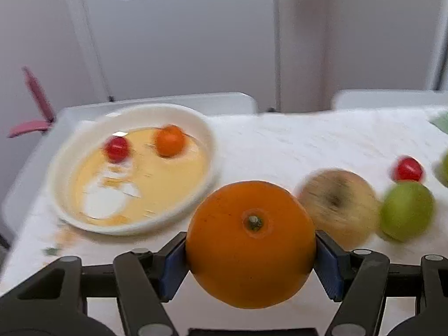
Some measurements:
Input: If the red fruit at (406, 170) were exchanged with the big orange at (250, 241), would the red fruit at (406, 170) have to travel rightward in the camera's view?
(A) no
(B) yes
Output: A
Input: Seen from the reverse side of a transparent slide of this photo, which side of the green apple at (409, 204) is the big orange at (250, 241) on: left or right?
(A) right
(B) left
Output: A
Input: If the camera fired its flash, would the green apple at (409, 204) catch less of that light than the big orange at (250, 241)?
(A) yes
(B) no
Output: A
